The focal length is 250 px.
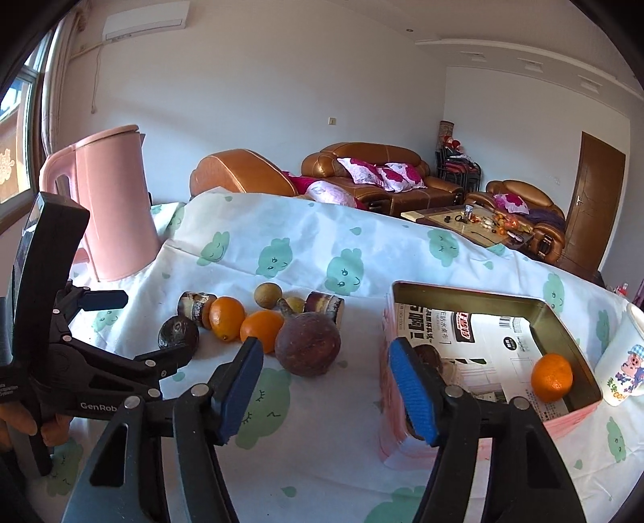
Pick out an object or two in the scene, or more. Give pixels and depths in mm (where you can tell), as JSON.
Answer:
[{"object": "air conditioner", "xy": [145, 17]}, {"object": "wooden door", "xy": [595, 200]}, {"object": "cloud-print cloth", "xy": [305, 257], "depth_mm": 309}, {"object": "low coffee table", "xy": [461, 227], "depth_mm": 1478}]

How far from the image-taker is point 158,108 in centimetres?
136.8

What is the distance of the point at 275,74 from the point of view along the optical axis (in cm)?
180.6

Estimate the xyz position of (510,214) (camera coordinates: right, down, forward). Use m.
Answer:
(2.342, -0.794, 2.390)

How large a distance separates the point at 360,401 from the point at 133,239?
0.354 metres

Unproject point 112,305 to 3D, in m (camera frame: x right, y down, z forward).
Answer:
(-0.201, 0.027, 0.168)

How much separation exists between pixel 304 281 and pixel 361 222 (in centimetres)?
10.3

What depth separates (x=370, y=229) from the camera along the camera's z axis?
0.297m

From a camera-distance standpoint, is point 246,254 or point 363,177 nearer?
point 246,254

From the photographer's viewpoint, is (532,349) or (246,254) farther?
(246,254)

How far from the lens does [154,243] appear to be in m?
0.324

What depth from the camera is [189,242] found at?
0.343 meters

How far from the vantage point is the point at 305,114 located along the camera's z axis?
2228mm

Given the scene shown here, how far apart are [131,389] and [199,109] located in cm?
238.4

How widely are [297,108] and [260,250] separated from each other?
252.3cm

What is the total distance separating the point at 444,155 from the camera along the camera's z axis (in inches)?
133.06

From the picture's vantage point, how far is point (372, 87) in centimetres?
246.5

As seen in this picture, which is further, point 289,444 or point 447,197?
point 447,197
